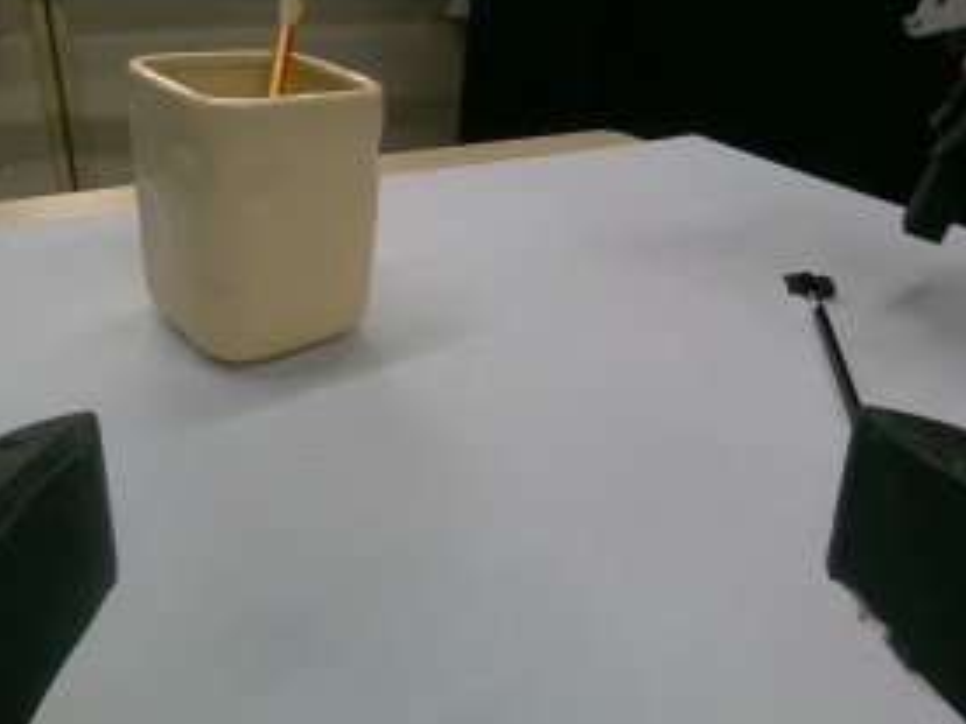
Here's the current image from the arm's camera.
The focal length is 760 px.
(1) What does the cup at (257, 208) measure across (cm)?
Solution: Something like 9.9 cm.
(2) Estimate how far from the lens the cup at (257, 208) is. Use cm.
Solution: 28.1 cm.
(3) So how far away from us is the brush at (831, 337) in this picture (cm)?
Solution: Its depth is about 38.3 cm.
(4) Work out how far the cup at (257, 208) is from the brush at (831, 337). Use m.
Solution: Best guess: 0.293 m.
